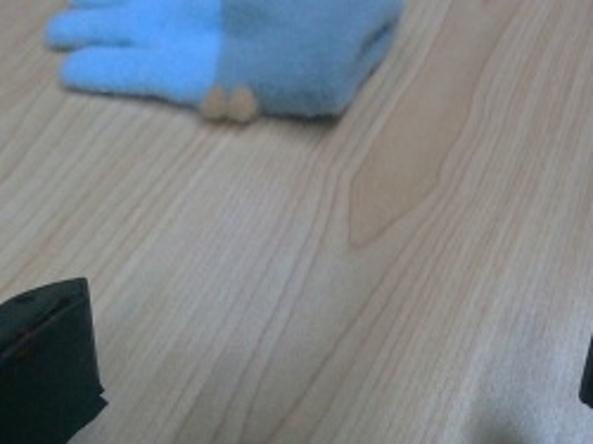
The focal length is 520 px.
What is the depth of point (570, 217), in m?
0.138
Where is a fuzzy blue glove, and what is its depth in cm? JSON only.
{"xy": [240, 58], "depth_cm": 16.3}
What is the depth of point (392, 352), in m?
0.120
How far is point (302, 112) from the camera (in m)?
0.159
